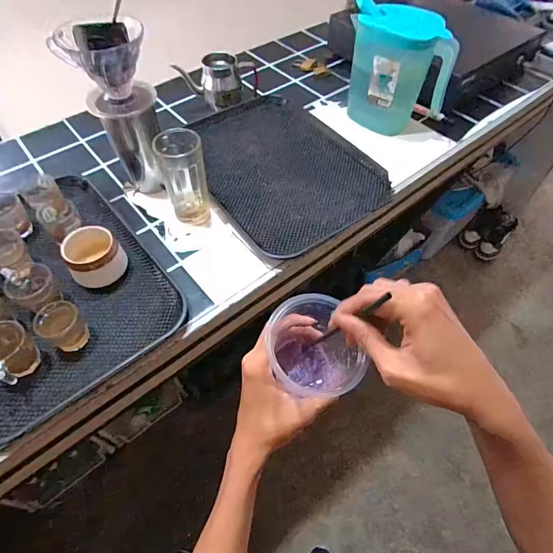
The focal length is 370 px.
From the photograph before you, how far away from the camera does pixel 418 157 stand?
2.324ft

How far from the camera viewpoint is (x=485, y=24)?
3.149 feet

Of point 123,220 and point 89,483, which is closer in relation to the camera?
point 123,220

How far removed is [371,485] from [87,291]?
114.4 cm

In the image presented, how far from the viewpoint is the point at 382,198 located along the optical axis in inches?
25.79

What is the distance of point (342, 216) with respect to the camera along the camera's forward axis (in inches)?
24.92

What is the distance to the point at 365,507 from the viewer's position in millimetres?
1187

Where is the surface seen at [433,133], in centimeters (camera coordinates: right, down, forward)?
(32.7, -29.8, 77.4)

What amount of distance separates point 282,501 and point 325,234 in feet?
3.47

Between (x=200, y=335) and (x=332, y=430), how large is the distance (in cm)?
98.3

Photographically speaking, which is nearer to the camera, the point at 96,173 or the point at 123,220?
the point at 123,220

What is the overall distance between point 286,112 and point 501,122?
1.516 feet

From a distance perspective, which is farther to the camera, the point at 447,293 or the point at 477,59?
the point at 447,293

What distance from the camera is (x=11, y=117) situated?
1647mm

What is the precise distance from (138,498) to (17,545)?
33.2 centimetres

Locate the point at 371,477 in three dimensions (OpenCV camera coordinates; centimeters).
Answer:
(32.4, 68.4, 126.4)

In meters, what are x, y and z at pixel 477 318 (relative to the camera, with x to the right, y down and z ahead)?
(0.907, 0.187, 1.671)

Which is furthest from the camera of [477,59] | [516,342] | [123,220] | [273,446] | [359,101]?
[516,342]

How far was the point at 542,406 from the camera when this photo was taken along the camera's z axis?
141.3 cm

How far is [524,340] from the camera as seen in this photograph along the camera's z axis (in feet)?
4.94

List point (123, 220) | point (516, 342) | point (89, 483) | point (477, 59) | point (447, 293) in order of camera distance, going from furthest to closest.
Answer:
1. point (447, 293)
2. point (516, 342)
3. point (89, 483)
4. point (477, 59)
5. point (123, 220)

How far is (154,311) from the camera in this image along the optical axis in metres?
0.54

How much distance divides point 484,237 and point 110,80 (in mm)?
1718
